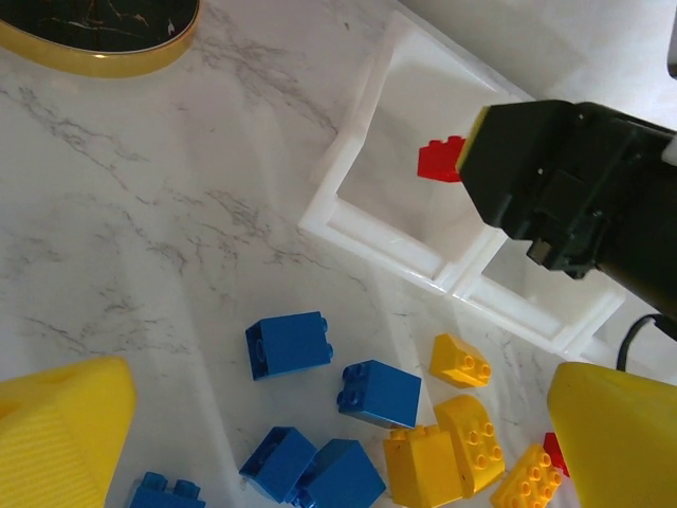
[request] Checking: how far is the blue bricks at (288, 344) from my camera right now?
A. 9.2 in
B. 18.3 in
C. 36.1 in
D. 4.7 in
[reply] A.
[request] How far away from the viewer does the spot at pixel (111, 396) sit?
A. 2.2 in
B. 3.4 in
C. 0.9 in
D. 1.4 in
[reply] B.
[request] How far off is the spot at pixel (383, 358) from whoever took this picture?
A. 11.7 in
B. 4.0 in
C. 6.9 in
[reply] A.
